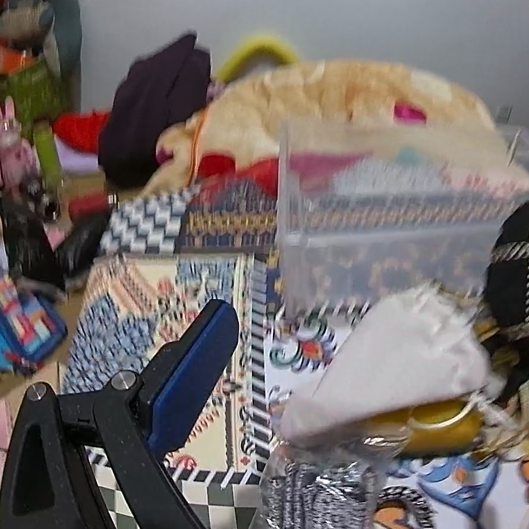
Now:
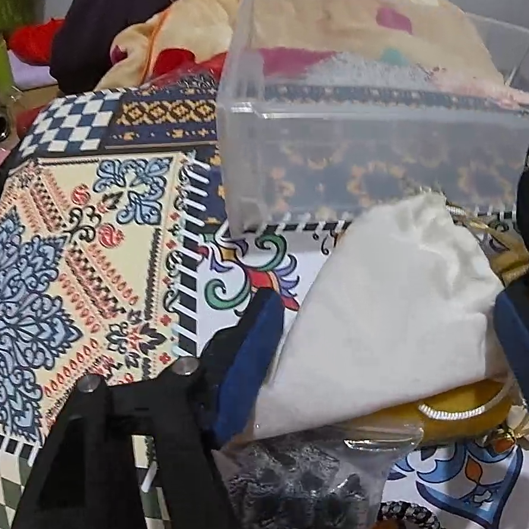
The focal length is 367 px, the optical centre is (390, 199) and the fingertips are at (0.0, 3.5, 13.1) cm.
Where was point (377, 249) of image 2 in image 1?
[386, 324]
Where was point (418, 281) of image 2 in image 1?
[413, 342]
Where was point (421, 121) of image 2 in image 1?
[423, 233]
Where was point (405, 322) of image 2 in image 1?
[402, 368]
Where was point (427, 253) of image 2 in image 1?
[421, 324]
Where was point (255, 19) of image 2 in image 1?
[288, 133]
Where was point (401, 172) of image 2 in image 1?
[410, 266]
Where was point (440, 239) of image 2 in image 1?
[432, 314]
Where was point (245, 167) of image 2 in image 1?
[295, 271]
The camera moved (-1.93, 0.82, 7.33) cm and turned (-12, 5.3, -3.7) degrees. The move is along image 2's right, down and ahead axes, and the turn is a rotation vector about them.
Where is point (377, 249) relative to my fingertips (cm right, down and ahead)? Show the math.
Same point in image 1: (386, 324)
Lens distortion: small
Corrected for the turn = (386, 324) rotated by (12, -5.3, 3.7) degrees = (347, 242)
Shift in x = 347 − 377 = -30 px
Pixels from centre = 347 − 390 = -43 px
Depth = (focal length × move right − pixels from centre × move ahead) ÷ shift = (367 × (-1.93) − (-43) × 7.33) ÷ (-30) = (-708.31 − (-315.19)) ÷ (-30) = -393.12 ÷ (-30) = 13.1 cm
Right of the camera = (x − centre x) × depth ÷ focal length = (377 − 390) × 13.1 ÷ 367 = -0.5 cm
Down from the camera = (y − centre y) × depth ÷ focal length = (249 − 199) × 13.1 ÷ 367 = 1.8 cm
Offset = (right, down, depth) − fingertips = (-0.5, 1.8, 13.1) − (0.0, 3.5, 13.1) = (-0.5, -1.7, 0.0) cm
Between the fingers? maybe
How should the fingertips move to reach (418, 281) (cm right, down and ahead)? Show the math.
Same point in image 1: (413, 342)
Lens distortion: small
Corrected for the turn = (413, 342) rotated by (12, -5.3, 3.7) degrees = (372, 259)
Shift in x = 372 − 418 = -46 px
Pixels from centre = 372 − 390 = -18 px
Depth = (focal length × move right − pixels from centre × move ahead) ÷ shift = (367 × (-1.93) − (-18) × 7.33) ÷ (-46) = (-708.31 − (-131.94)) ÷ (-46) = -576.37 ÷ (-46) = 12.5 cm
Right of the camera = (x − centre x) × depth ÷ focal length = (418 − 390) × 12.5 ÷ 367 = 1.0 cm
Down from the camera = (y − centre y) × depth ÷ focal length = (281 − 199) × 12.5 ÷ 367 = 2.8 cm
Offset = (right, down, depth) − fingertips = (1.0, 2.8, 12.5) − (0.0, 3.5, 13.1) = (1.0, -0.7, -0.6) cm
Between the fingers? yes
